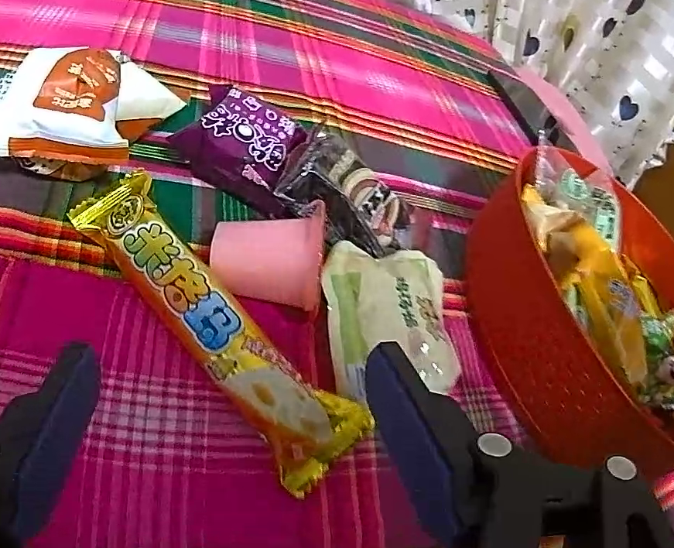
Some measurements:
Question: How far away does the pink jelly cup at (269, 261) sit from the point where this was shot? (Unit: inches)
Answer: 6.7 inches

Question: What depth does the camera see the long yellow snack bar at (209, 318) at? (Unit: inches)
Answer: 6.0 inches

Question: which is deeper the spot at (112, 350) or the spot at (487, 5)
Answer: the spot at (487, 5)

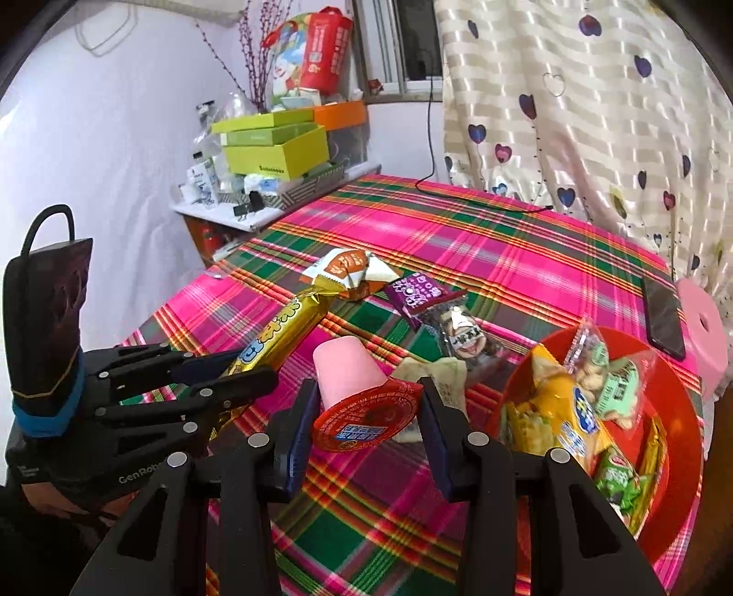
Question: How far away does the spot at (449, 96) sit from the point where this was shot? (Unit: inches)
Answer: 20.4 inches

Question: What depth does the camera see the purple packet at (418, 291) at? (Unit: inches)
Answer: 11.1 inches

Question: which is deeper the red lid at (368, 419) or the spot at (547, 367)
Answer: the spot at (547, 367)

